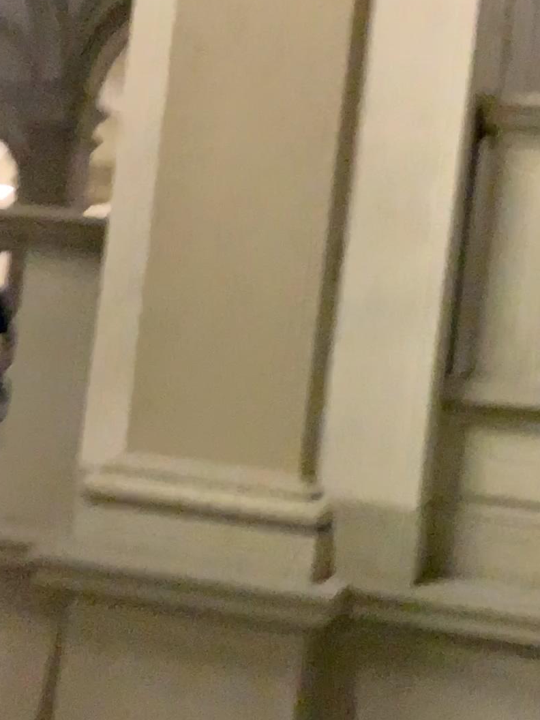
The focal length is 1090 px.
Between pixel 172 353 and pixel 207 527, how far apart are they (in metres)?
0.52

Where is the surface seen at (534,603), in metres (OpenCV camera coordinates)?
(0.78, 0.72, 3.15)

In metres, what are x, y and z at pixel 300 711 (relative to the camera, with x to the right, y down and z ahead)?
(0.09, 1.04, 3.21)

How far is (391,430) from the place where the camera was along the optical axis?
10.5 ft

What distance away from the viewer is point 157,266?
3263mm

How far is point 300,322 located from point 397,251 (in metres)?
0.37

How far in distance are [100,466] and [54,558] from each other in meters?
0.29

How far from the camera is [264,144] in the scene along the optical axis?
3210 mm

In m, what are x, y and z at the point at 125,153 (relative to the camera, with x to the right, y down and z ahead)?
(-0.44, -0.64, 3.45)

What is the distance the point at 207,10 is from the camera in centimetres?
331

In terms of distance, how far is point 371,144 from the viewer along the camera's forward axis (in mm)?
3251

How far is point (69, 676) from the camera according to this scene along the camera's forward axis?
10.3 feet

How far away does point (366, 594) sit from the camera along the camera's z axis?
10.3 feet

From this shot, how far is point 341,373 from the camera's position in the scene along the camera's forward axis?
10.6 ft

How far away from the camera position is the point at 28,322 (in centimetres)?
375
